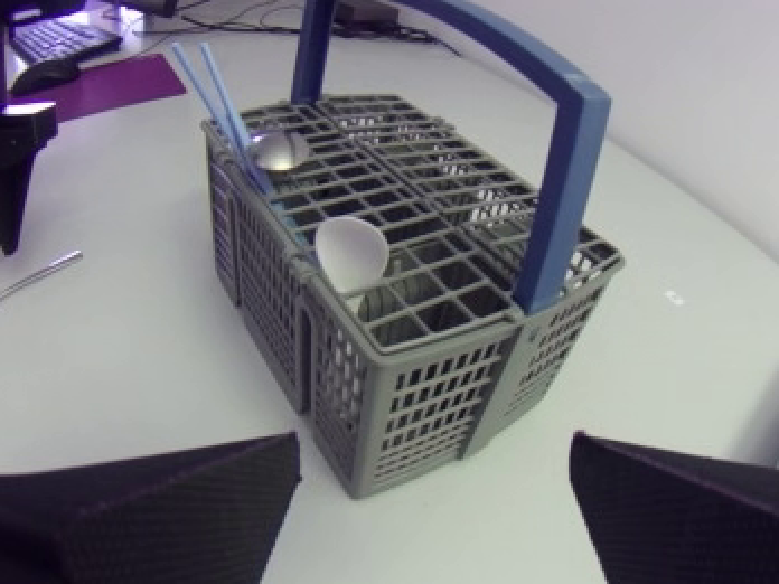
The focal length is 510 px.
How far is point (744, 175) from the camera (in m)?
0.594
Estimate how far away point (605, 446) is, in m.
0.090
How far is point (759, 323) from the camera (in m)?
0.455
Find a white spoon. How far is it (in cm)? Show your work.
Pixel: (352, 253)
Edge pixels: (332, 218), (373, 287)
Apparent size = √((373 - 332)² + (287 - 218)²) = 80 px
Real size ≈ 2.9 cm
Distance = focal length × real size / apparent size = 510 × 2.9 / 80 = 18.5 cm
